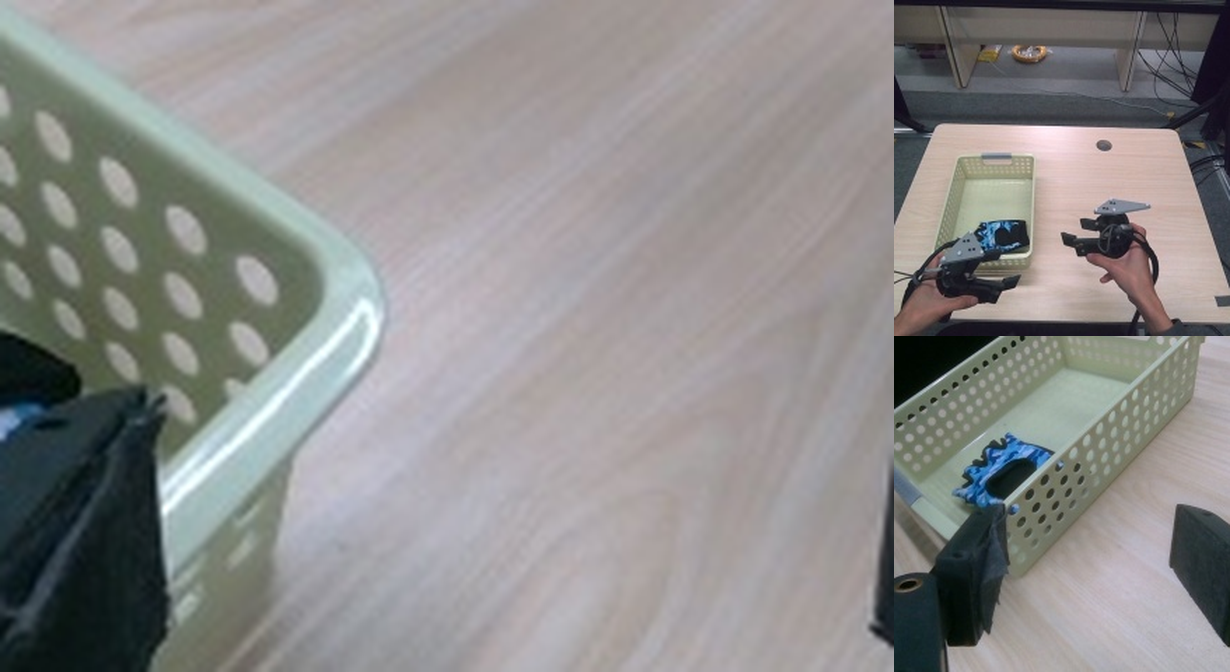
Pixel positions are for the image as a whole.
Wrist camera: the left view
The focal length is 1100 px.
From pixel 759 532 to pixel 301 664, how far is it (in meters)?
0.11

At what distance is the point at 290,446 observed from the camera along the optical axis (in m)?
0.14

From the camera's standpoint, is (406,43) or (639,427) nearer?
(639,427)

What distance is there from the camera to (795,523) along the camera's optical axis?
0.819 feet

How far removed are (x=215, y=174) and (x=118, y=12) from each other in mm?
175

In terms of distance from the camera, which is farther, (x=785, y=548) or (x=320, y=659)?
(x=785, y=548)

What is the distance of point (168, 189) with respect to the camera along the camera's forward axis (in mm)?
175

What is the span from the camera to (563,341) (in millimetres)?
271

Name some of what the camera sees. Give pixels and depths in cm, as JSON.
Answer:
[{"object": "pale green perforated basket", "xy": [199, 234], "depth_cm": 17.6}]

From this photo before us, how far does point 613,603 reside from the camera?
0.23m

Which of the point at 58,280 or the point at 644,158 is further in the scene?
the point at 644,158

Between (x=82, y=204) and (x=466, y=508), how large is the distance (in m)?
0.10

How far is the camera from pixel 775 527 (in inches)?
9.76

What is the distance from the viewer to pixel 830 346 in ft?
0.94

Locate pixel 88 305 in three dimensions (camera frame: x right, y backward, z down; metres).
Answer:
(-0.069, -0.211, -0.006)

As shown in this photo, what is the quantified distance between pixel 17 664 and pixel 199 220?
11.4 centimetres

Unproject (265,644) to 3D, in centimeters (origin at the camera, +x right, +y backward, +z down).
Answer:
(-3.5, -20.8, 5.9)

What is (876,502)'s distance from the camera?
257mm
